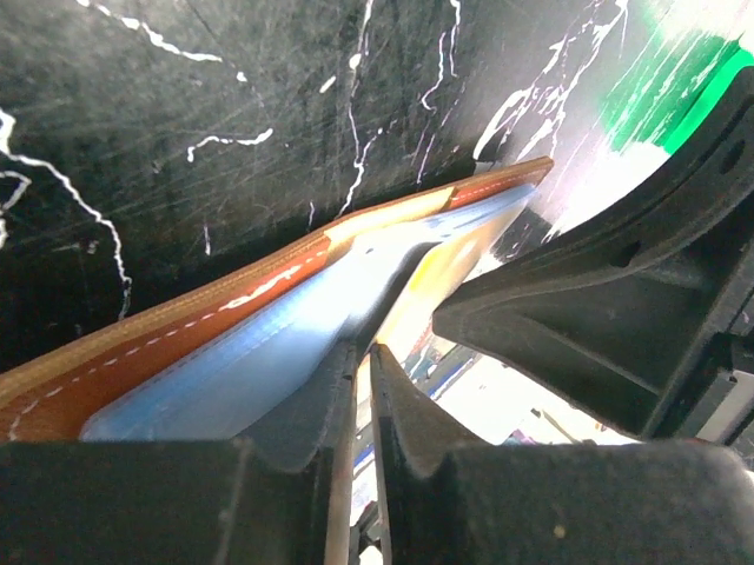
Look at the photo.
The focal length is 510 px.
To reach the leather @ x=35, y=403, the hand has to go left.
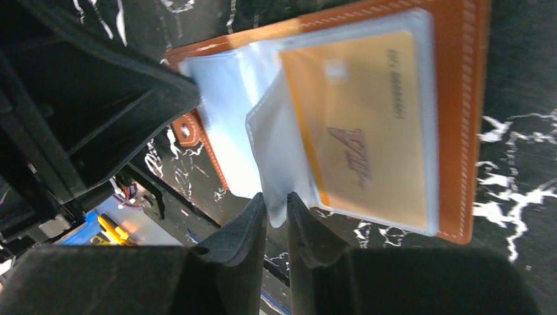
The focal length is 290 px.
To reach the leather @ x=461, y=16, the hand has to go right.
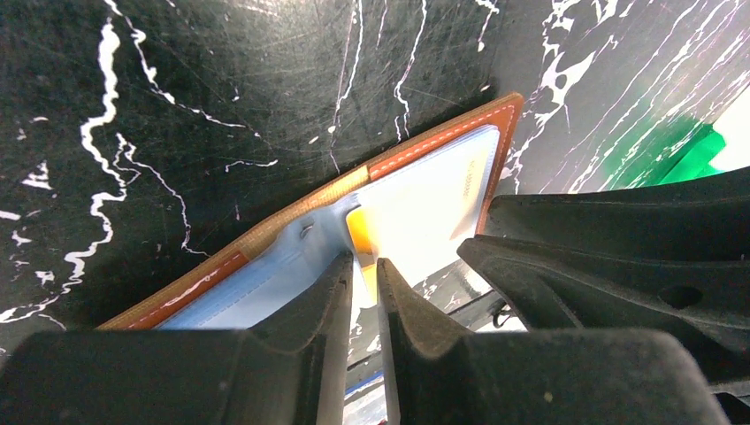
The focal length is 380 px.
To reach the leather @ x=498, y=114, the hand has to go right.
